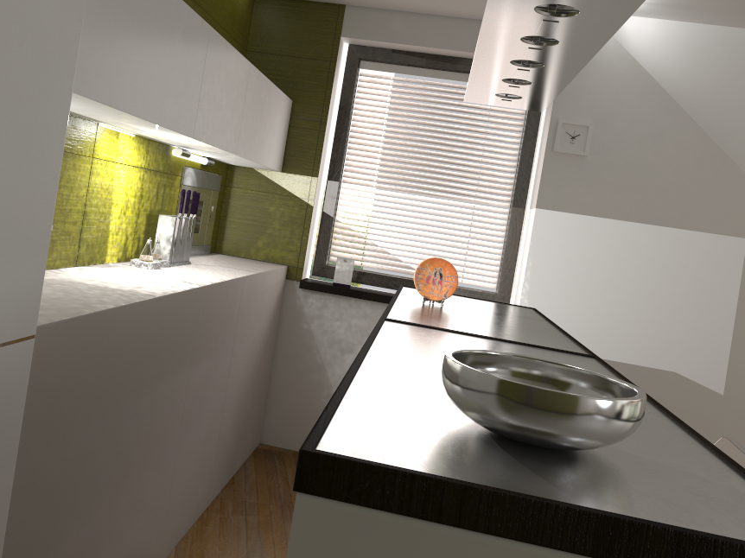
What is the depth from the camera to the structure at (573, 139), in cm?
420.3
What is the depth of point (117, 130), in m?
3.016
